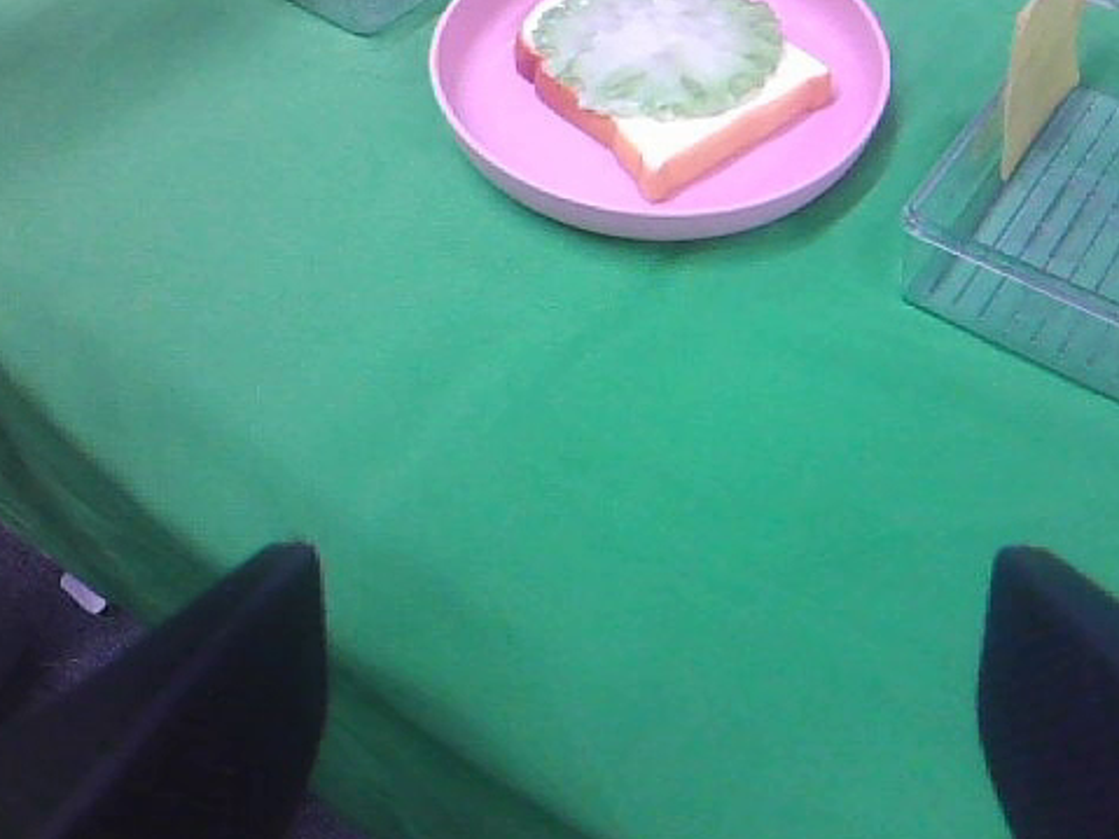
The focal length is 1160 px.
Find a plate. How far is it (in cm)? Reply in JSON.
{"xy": [550, 167], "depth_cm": 50.3}
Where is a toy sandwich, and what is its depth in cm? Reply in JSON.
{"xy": [673, 68], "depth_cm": 51.4}
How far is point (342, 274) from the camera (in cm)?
46.7
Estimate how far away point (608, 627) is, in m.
0.370
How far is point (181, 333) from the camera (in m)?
0.446
